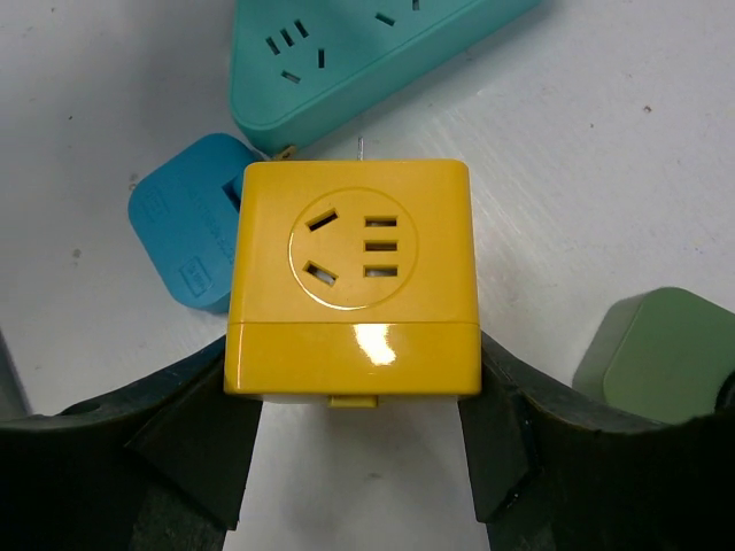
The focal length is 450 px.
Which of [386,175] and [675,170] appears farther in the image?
[675,170]

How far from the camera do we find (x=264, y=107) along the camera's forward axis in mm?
169

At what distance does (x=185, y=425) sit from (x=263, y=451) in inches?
3.76

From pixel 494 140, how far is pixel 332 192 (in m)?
0.103

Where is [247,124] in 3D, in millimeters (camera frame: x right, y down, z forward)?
(-48, -56, 168)

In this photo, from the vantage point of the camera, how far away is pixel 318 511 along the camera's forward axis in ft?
0.538

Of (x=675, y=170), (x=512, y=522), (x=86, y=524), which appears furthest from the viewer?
(x=675, y=170)

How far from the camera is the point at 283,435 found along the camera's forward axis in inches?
6.76

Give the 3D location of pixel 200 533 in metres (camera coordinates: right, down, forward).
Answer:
(-0.036, 0.054, 0.092)

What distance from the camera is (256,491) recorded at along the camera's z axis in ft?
0.553

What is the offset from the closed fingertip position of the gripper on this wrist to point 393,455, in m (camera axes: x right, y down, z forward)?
(0.011, 0.048, 0.016)

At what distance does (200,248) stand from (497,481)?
0.444 ft

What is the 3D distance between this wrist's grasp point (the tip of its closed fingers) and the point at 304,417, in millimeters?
48

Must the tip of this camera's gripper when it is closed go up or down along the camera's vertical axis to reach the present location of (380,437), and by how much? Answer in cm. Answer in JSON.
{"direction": "down", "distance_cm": 4.2}

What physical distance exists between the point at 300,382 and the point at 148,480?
34mm

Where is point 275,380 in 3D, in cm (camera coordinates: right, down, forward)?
(-2.2, 2.3, 9.8)

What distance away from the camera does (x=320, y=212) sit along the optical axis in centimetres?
10.9

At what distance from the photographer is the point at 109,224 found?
0.202 metres

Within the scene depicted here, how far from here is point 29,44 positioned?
23.2 centimetres

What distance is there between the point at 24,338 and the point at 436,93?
0.687ft

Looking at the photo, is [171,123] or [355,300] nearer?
[355,300]

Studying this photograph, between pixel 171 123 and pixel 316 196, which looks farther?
pixel 171 123

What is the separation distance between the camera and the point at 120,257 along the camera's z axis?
0.650 feet

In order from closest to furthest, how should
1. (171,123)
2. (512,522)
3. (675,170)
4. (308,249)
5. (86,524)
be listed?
(86,524), (512,522), (308,249), (675,170), (171,123)

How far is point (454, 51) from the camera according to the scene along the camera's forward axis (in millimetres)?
191

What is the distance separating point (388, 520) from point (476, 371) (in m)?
0.093

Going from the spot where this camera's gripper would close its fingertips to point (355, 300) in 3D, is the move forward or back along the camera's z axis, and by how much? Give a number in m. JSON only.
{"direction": "back", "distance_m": 0.047}
